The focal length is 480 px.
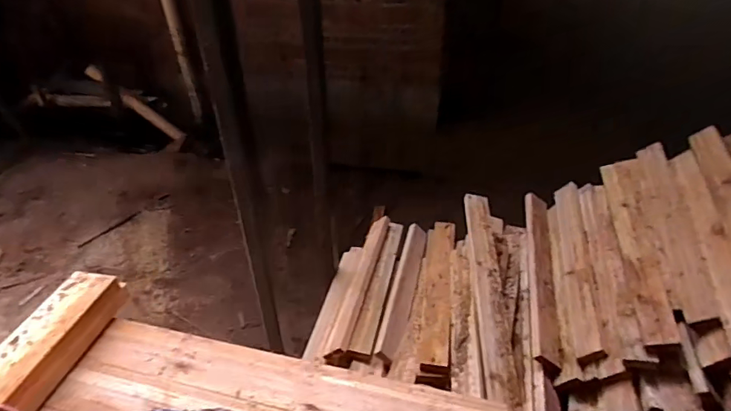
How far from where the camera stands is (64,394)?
1.465 ft

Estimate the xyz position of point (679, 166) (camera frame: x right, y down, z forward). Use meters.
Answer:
(0.705, -0.087, 1.081)

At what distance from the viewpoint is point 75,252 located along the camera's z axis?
7.096ft

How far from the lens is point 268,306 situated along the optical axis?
32.69 inches

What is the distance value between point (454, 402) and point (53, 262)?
2.23 metres

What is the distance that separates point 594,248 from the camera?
1039 millimetres

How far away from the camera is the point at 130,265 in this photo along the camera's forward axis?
6.859ft

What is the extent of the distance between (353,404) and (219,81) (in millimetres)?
400

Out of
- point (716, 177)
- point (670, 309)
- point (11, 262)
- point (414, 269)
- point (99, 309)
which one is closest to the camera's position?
point (99, 309)

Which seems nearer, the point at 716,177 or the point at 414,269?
the point at 716,177

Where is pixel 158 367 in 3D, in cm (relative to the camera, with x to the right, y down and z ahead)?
(-20.0, 15.7, 46.7)

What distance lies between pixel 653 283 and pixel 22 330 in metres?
0.94

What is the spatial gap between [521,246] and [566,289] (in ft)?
0.66

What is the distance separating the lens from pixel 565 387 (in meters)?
0.85

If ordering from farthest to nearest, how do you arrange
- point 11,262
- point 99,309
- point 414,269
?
point 11,262 > point 414,269 > point 99,309

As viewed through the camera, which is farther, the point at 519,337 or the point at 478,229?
the point at 478,229

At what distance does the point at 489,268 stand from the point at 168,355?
742 millimetres

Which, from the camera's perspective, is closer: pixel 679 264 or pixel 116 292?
pixel 116 292

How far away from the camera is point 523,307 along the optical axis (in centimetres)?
100.3

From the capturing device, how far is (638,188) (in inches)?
44.30

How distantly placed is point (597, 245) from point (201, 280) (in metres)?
1.58

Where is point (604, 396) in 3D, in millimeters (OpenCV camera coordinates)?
(406, 324, 820)

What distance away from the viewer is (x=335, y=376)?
45.2 centimetres
